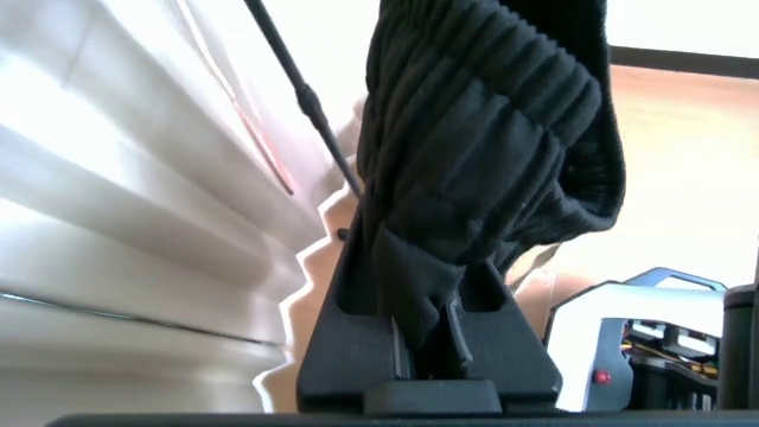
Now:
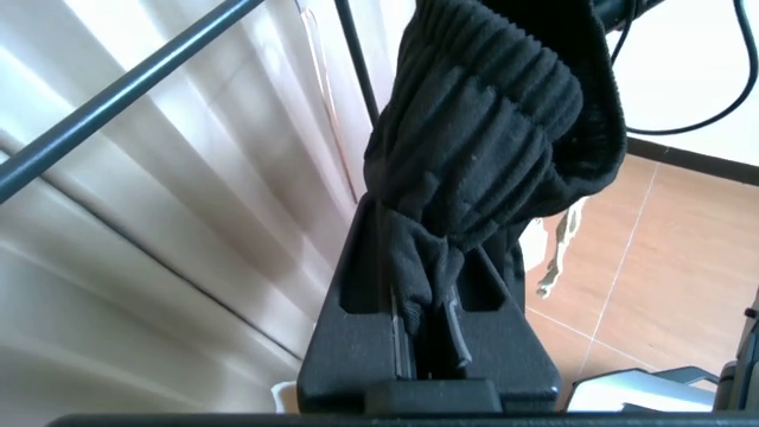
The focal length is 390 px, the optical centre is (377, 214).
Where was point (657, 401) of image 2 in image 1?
[632, 309]
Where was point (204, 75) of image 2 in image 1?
[38, 48]
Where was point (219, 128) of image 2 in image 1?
[89, 118]
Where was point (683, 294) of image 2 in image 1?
[636, 194]
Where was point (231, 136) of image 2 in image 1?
[111, 125]
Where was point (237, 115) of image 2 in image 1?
[110, 95]
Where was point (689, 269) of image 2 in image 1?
[639, 168]
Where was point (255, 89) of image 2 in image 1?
[124, 56]
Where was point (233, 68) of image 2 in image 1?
[79, 31]
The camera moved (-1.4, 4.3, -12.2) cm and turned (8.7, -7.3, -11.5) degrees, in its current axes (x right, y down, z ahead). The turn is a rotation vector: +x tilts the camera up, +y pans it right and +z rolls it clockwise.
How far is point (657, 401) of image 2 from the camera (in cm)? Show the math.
In image 1: (632, 309)
Lens distortion: small
With the camera's turn undone = (632, 309) rotated by (-8.7, 7.3, 11.5) degrees = (694, 452)
Parallax in y = 452 - 401 = 51 px
Pixels from centre = 452 - 214 = 238 px
Depth = (focal length * move down - pixels from centre * move ahead) / parallax = (390 * 4.3 - 238 * (-12.2)) / 51 = (1677 - (-2903.6)) / 51 = 4580.6 / 51 = 89.8 cm
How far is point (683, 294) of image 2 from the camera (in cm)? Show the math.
In image 1: (636, 194)
Lens distortion: small
With the camera's turn undone = (636, 194) rotated by (-8.7, 7.3, 11.5) degrees = (711, 318)
Parallax in x = 711 - 683 = 28 px
Pixels from centre = 711 - 377 = 334 px
Depth = (focal length * move right - pixels from centre * move ahead) / parallax = (390 * (-1.4) - 334 * (-12.2)) / 28 = (-546 - (-4074.8)) / 28 = 3528.8 / 28 = 126.0 cm
